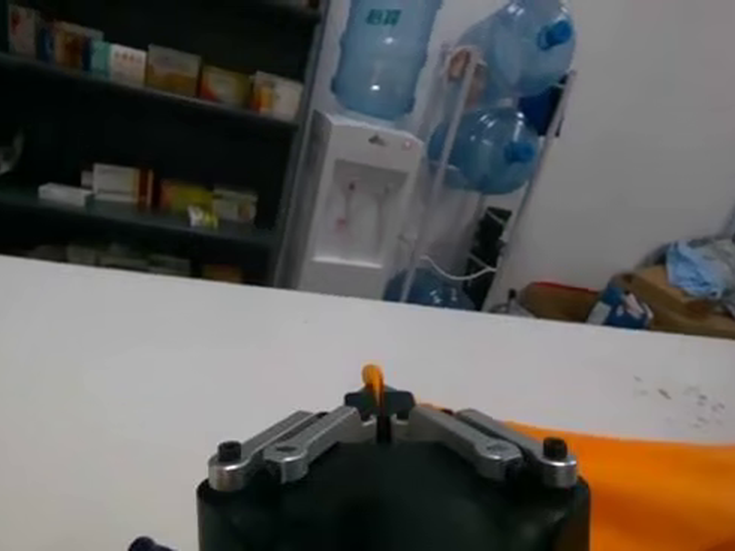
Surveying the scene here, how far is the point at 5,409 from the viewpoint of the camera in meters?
0.295

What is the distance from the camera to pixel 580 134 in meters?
1.996

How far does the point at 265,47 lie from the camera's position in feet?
5.254

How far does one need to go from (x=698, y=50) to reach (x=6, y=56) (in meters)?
2.368

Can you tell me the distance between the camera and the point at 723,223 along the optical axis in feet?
7.800

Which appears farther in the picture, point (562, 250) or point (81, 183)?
point (562, 250)

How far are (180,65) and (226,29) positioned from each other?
0.680ft

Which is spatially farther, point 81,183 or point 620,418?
point 81,183

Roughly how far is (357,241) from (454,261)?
67.5cm

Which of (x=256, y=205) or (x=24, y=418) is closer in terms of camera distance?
(x=24, y=418)

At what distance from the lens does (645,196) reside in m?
2.211

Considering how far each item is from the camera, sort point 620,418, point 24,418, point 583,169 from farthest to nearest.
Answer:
point 583,169 → point 620,418 → point 24,418

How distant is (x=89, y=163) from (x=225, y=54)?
57.6 centimetres

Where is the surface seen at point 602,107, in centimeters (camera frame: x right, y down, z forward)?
(92.8, -66.5, 196.5)

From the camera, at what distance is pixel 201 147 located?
165.6 centimetres

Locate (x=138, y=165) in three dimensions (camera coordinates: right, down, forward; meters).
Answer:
(-0.774, -0.371, 1.632)

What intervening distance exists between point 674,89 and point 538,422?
6.889ft

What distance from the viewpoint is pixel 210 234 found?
149.3 centimetres

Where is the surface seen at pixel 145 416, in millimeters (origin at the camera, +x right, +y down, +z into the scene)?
(-147, 94, 321)

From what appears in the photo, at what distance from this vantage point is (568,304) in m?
2.284

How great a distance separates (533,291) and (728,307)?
854 millimetres

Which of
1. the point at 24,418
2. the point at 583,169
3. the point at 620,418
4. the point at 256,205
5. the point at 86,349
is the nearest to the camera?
the point at 24,418

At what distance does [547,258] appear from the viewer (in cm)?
223.9
